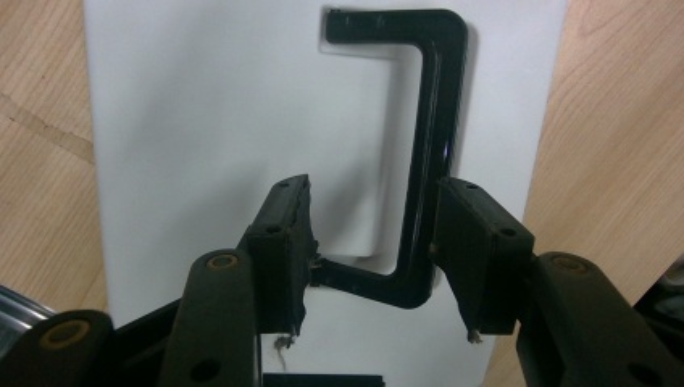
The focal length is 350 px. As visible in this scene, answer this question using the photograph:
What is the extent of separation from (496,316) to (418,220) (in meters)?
0.050

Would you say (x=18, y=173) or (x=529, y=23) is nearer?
(x=529, y=23)

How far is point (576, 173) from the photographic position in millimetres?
172

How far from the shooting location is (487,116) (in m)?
0.138

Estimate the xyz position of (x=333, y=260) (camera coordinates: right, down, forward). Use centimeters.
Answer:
(-0.3, 2.9, 15.0)

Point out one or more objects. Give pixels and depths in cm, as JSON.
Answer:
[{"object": "black handle", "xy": [439, 121], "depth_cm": 11.8}]

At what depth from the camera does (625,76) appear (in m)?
0.161

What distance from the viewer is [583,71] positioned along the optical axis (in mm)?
158

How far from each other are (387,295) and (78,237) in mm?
147

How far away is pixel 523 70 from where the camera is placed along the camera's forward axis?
134 mm

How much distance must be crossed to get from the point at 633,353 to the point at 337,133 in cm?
10.8

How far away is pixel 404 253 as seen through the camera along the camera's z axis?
13.0cm

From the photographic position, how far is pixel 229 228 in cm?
14.5

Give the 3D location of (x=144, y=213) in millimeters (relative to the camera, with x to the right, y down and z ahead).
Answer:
(-79, 8, 140)

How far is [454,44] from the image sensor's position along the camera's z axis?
0.111 metres

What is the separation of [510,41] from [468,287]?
0.100 meters
